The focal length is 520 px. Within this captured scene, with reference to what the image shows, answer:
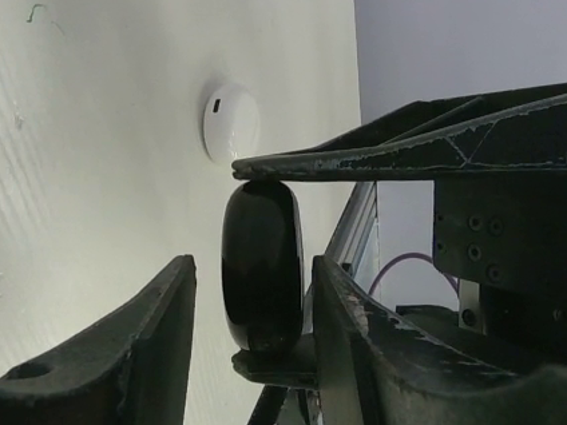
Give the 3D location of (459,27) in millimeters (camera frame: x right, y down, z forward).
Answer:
(221, -234, 658)

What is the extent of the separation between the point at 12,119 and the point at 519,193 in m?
0.162

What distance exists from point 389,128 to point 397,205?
681mm

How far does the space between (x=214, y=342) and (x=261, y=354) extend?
0.633 ft

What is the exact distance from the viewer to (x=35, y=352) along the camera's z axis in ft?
0.607

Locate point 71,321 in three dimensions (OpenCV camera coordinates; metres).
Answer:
(-0.083, 0.043, 0.202)

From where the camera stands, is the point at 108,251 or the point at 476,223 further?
the point at 108,251

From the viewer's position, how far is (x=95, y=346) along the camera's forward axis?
83 mm

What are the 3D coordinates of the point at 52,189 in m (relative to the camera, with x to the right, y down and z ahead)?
(-0.085, -0.009, 0.187)

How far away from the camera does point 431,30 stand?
66.9 cm

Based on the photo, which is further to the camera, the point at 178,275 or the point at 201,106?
the point at 201,106

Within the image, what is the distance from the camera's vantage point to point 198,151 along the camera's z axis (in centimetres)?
28.8

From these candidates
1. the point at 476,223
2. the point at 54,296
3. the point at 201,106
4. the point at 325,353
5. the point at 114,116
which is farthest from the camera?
the point at 201,106

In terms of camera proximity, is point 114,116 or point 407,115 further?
point 114,116

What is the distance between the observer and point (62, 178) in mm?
191

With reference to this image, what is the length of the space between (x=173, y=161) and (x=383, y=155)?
0.158 metres

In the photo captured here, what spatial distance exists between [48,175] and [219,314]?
0.557ft

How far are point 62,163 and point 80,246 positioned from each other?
1.36 inches

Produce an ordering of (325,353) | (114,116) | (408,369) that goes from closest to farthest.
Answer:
(408,369) → (325,353) → (114,116)

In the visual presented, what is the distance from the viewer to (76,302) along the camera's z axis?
0.204m

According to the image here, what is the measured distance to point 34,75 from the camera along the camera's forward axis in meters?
0.174

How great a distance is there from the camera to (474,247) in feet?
0.568

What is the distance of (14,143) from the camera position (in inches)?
6.65
